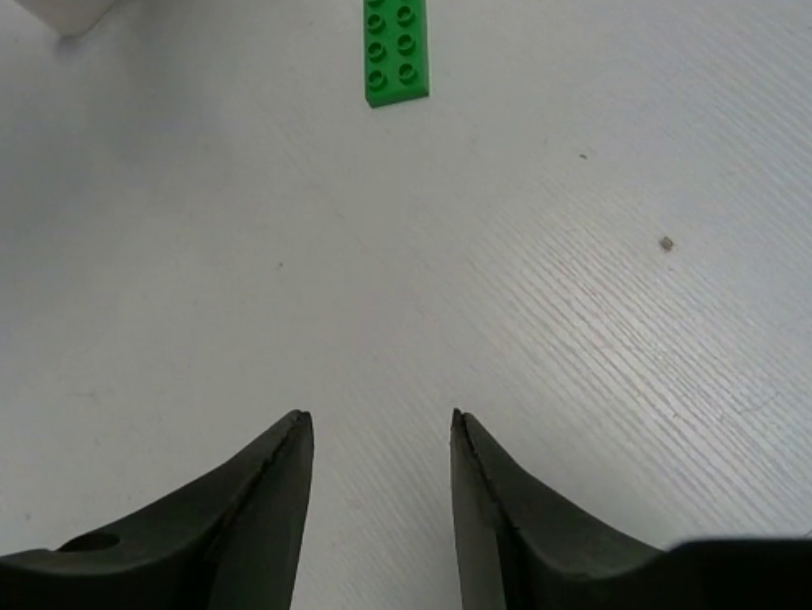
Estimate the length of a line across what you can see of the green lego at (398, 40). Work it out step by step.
Real size ≈ 3.1 cm
Opposite edges: (366, 41), (427, 40)
Apparent size = √((427 − 366)² + (41 − 40)²) = 61 px
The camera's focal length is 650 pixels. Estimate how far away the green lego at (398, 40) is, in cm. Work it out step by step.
Depth = focal length × real size / apparent size = 650 × 3.1 / 61 = 33.0 cm
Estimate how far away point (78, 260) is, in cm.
38.4
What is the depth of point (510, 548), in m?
0.076
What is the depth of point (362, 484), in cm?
30.2
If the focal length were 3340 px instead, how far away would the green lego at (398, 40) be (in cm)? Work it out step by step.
Depth = focal length × real size / apparent size = 3340 × 3.1 / 61 = 169.7 cm
